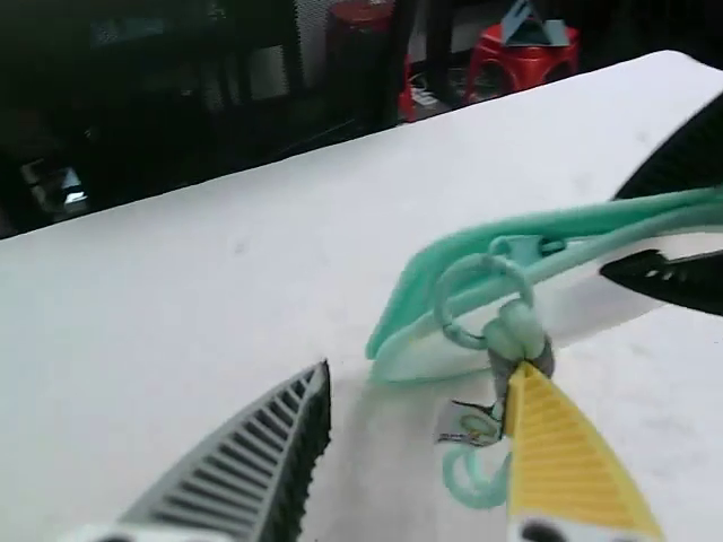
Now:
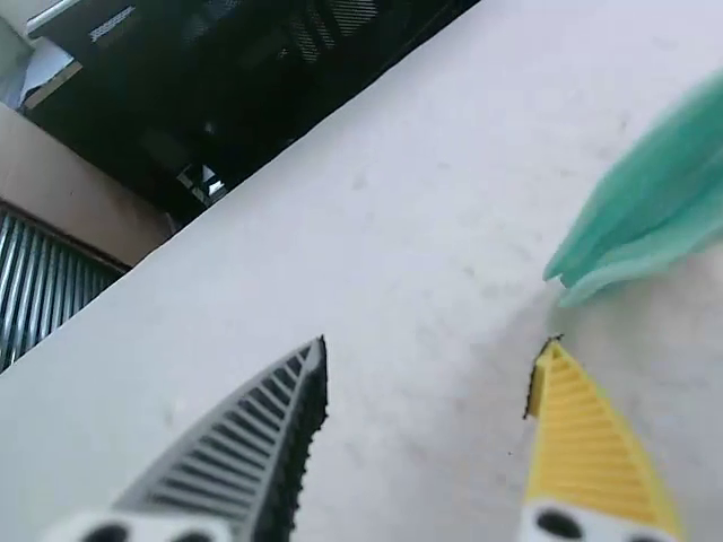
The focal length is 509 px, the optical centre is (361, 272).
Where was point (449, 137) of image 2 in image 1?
[328, 224]
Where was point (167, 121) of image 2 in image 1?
[42, 113]
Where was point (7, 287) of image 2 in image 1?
out of view
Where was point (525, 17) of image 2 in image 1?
[412, 146]
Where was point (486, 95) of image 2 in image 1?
[367, 199]
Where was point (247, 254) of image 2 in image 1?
[95, 276]
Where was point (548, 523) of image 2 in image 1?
on the gripper
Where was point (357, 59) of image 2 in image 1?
[259, 124]
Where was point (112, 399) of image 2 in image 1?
out of view
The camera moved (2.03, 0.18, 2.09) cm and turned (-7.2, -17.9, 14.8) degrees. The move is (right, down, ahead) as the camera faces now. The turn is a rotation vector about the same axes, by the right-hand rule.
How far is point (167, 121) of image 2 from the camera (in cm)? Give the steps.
Same point in image 1: (42, 113)
Lens distortion: small
Corrected for the turn = (42, 113) rotated by (7.2, 17.9, -14.8) degrees = (191, 128)
Disparity in x = 191 − 167 = 24 px
Pixels from centre = 191 − 361 = -170 px
Depth = (focal length × move right − pixels from centre × move ahead) ÷ disparity = (509 × 2.03 − (-170) × 2.09) ÷ 24 = (1033.27 − (-355.3)) ÷ 24 = 1388.57 ÷ 24 = 57.9 cm
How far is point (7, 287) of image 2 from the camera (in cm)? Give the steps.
Same point in image 1: out of view, so can't triangulate
Depth by eye ≈ 83.4 cm
